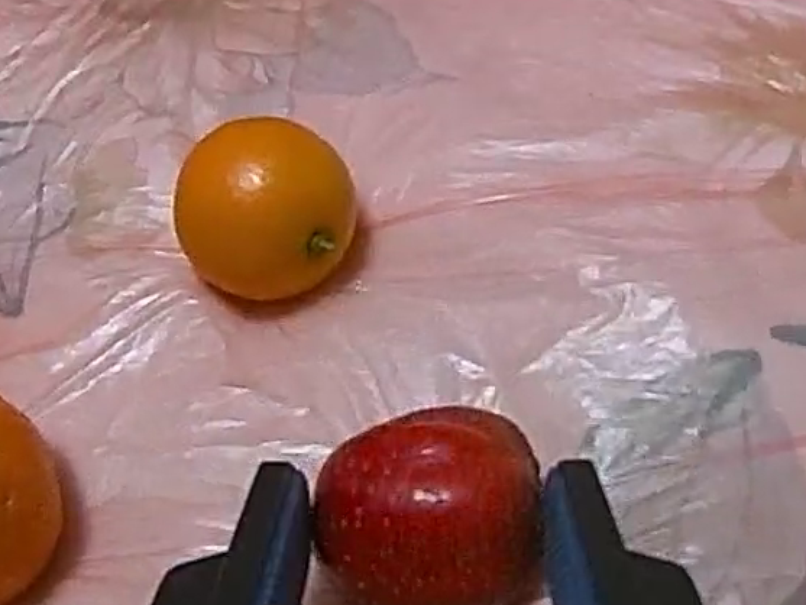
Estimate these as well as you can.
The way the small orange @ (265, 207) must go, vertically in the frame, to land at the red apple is down.
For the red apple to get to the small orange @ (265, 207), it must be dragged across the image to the left.
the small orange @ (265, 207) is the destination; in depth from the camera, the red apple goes farther
